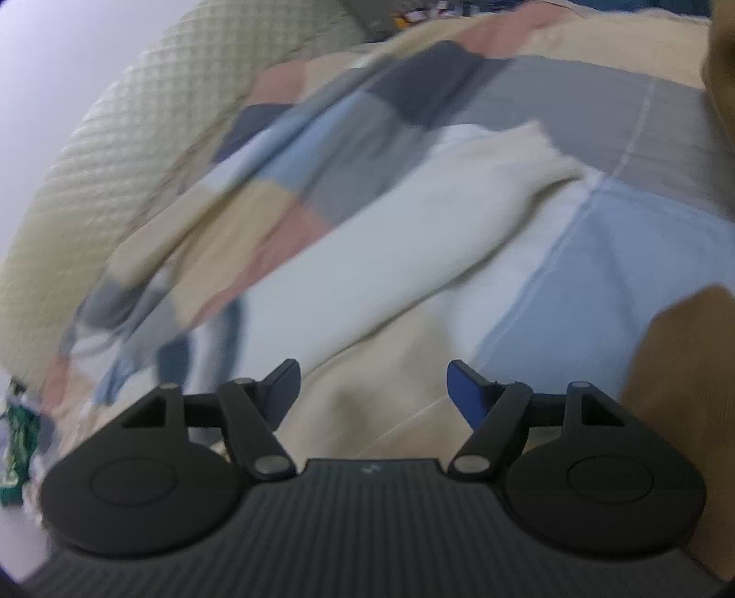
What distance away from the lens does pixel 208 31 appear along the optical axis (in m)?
0.67

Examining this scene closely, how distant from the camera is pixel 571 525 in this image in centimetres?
3.9

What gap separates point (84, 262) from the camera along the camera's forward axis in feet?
2.58

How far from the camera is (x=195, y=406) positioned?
3.20 inches

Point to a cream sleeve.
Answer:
(441, 216)

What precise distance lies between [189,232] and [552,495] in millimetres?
598

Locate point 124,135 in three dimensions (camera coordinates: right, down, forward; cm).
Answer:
(-71.3, -45.4, 70.0)

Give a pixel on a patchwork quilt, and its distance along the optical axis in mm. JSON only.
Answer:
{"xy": [285, 152], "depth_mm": 464}

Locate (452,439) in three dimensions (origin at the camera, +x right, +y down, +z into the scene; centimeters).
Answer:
(3.6, 6.8, 15.0)

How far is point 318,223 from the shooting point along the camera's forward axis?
36.9cm

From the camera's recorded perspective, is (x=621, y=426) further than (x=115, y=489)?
Yes

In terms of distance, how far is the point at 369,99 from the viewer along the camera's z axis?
40.0 cm

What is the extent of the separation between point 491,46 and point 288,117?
325mm

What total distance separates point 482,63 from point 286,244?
1.119 feet

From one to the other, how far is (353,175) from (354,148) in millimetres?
45

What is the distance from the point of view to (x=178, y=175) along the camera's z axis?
81.2 centimetres

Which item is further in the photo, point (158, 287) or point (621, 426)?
point (158, 287)

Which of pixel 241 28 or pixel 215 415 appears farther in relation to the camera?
pixel 241 28

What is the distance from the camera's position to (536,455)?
5.7cm
